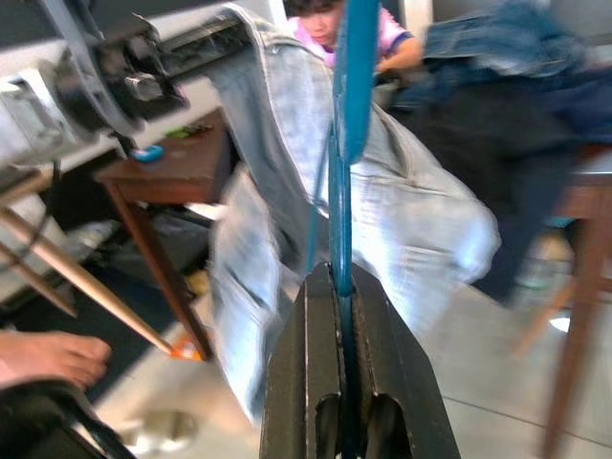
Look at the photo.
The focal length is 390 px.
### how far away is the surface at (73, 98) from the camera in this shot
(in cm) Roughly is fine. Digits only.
22

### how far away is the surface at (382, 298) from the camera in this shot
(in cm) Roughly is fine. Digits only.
8

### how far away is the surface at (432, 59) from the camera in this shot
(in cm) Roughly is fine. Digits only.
58

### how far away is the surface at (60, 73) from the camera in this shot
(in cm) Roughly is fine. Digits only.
22

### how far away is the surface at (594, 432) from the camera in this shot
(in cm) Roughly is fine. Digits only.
77

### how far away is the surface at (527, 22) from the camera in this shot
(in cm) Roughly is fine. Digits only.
47

